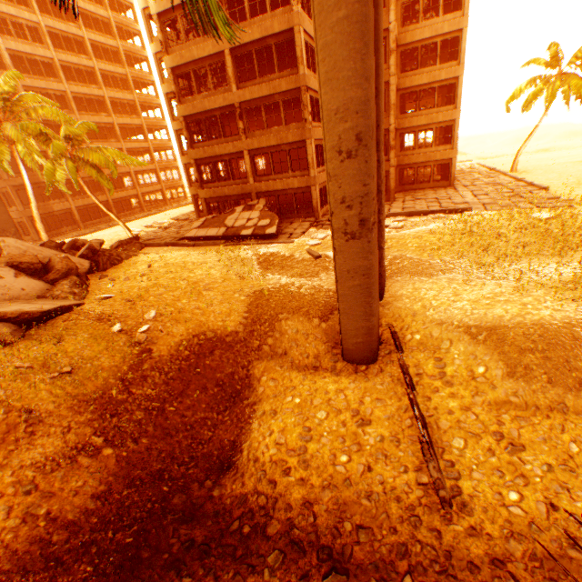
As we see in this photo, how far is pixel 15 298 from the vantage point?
33.6 ft

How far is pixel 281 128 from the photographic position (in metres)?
20.2

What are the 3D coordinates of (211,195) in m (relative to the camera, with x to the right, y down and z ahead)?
(-6.61, -7.89, 24.16)

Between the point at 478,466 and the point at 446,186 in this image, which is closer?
the point at 478,466

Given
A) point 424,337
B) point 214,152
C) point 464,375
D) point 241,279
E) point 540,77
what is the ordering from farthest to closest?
point 540,77 > point 214,152 > point 241,279 > point 424,337 > point 464,375

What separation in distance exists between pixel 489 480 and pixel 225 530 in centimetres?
559

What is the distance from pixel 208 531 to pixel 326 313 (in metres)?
7.51

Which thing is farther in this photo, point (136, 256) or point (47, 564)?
point (136, 256)

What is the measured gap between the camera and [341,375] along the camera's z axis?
9.67 meters

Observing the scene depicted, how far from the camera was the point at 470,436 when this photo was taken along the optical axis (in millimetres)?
6992

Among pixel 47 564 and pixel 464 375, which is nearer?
pixel 47 564

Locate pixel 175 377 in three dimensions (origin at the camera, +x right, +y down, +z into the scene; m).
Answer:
(-3.51, 2.63, 8.80)

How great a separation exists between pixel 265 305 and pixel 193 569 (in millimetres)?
7870

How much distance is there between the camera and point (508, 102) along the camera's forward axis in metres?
28.5

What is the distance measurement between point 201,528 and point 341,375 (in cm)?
550

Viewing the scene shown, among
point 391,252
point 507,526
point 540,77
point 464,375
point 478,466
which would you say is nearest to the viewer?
point 507,526

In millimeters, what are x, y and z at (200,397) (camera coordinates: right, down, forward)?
(-2711, 3201, 8719)

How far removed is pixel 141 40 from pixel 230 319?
52435 millimetres

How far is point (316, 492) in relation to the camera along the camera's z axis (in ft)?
20.8

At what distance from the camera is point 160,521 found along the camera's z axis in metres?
6.02

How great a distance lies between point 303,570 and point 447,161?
30034 mm

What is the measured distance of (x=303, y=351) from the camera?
34.9 feet

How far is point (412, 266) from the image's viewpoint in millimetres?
13383
